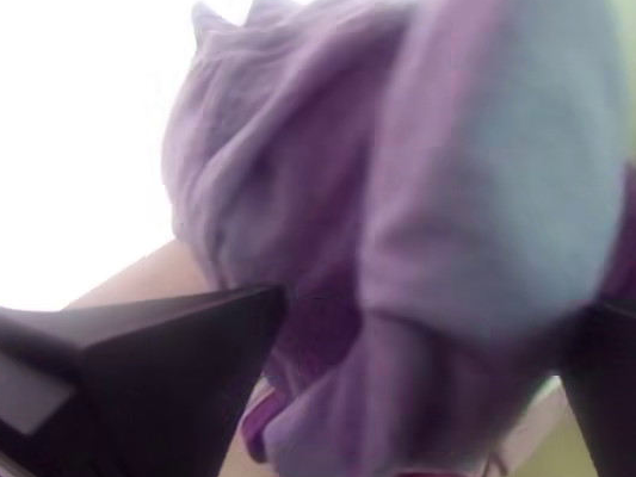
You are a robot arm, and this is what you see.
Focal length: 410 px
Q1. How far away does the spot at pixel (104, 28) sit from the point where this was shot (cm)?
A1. about 40.3 cm

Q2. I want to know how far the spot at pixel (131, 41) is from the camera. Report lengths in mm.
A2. about 428 mm

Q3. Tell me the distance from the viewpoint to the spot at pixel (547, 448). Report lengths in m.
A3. about 0.223 m

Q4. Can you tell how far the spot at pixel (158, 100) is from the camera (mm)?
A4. about 499 mm

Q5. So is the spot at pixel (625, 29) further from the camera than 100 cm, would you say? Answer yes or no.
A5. no

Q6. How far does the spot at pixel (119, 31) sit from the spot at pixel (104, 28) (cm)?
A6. about 2.2 cm

